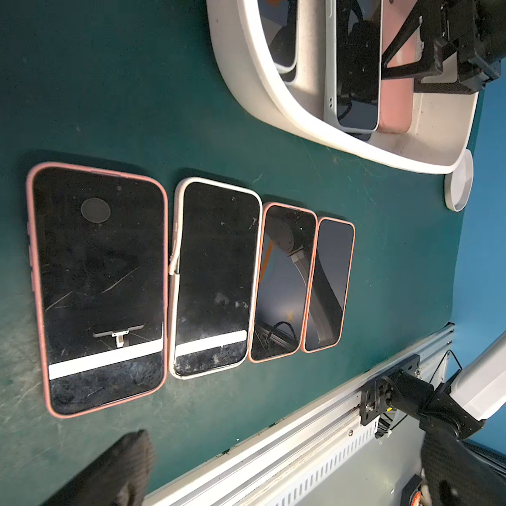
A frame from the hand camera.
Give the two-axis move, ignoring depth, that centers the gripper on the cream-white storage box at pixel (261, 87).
You'd go 1.6 centimetres left and 10.2 centimetres up.
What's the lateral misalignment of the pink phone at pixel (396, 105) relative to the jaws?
About 13.7 centimetres right, I think.
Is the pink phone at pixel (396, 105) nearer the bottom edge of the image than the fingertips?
No.
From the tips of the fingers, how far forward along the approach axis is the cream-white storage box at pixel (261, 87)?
That'd be 13.1 centimetres.
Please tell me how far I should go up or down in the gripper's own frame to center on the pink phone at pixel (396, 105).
It's 10.0 centimetres up.
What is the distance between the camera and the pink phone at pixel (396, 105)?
The depth is 35.9 centimetres.
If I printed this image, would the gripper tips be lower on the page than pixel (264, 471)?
No.
